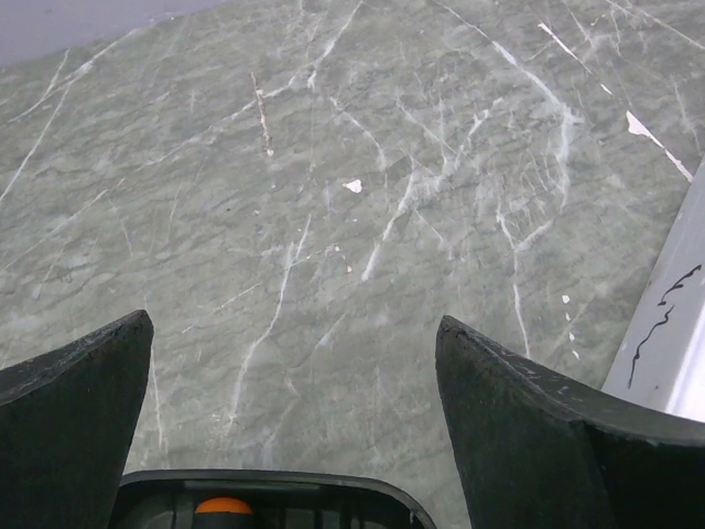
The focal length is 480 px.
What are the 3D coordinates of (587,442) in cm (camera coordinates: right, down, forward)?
(3.3, 2.5, 6.9)

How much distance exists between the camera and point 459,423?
0.124 metres

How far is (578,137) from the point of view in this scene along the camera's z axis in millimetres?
307

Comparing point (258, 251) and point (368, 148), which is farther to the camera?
point (368, 148)

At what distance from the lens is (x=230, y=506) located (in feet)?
0.572

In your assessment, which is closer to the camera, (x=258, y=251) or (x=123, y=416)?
(x=123, y=416)

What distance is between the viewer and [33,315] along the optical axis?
0.880 ft

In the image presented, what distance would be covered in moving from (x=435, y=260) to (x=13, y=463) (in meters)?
0.220

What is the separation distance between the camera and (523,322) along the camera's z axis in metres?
0.242

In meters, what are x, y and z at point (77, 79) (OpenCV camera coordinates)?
(-0.243, -0.164, 0.400)

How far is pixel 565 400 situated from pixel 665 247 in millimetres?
199

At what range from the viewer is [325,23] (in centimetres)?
40.6

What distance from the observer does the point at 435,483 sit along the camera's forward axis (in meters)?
0.204

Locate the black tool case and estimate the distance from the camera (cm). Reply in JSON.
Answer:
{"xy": [266, 485], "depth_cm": 17.9}

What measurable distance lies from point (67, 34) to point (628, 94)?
472 mm

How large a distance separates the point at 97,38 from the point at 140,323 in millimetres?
426

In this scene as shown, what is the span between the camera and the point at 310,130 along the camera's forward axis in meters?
0.333
